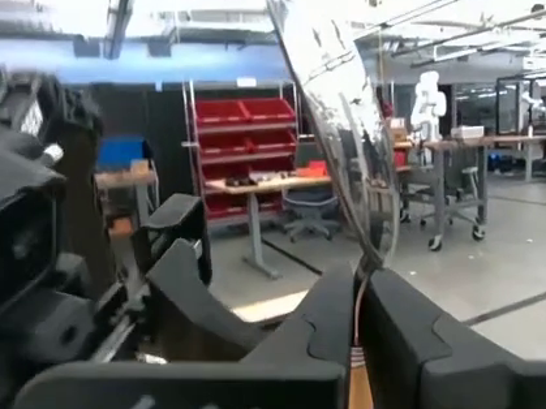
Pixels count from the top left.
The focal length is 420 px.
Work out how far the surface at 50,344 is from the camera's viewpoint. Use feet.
0.5 ft.
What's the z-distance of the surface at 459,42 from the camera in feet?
16.8 ft.
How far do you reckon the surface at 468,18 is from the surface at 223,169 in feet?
11.9 ft.
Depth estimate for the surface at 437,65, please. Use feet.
17.1 ft.
